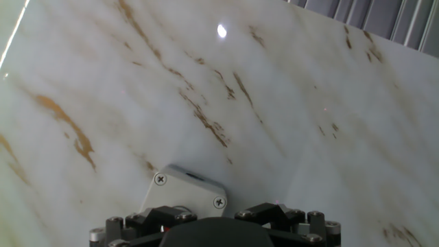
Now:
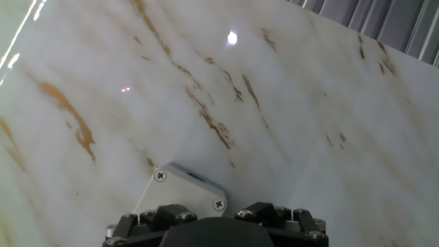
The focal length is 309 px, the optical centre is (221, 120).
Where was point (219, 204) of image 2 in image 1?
[219, 202]
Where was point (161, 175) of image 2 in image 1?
[161, 178]
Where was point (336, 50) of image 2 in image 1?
[323, 42]
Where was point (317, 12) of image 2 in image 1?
[303, 6]
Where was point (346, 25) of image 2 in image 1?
[332, 17]
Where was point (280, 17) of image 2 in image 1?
[266, 13]
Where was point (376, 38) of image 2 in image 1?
[362, 27]
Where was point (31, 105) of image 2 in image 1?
[28, 118]
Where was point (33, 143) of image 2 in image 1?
[33, 155]
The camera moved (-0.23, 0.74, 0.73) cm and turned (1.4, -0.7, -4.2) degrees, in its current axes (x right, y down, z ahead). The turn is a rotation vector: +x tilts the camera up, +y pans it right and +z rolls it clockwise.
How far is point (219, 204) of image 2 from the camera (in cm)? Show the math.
Match in image 1: (219, 202)
Lens distortion: small
Without the rotation = (219, 202) rotated by (-1.4, 0.7, 4.2) degrees = (216, 210)
Shift in y = 210 - 204 = 6 px, too small to triangulate
Depth by eye ≈ 28.1 cm
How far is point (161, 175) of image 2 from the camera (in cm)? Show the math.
Match in image 1: (161, 178)
Lens distortion: small
Without the rotation = (161, 178) rotated by (-1.4, 0.7, 4.2) degrees = (160, 181)
Shift in y = 181 - 175 = 6 px, too small to triangulate
Depth by eye ≈ 28.2 cm
